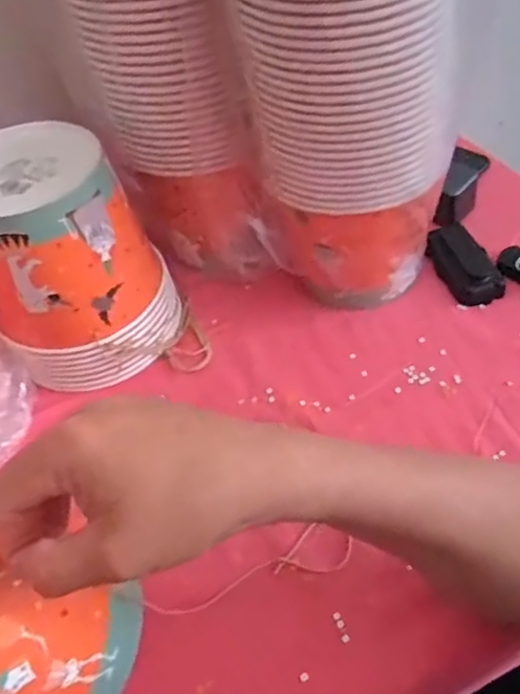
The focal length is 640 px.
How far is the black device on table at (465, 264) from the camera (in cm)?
66.0
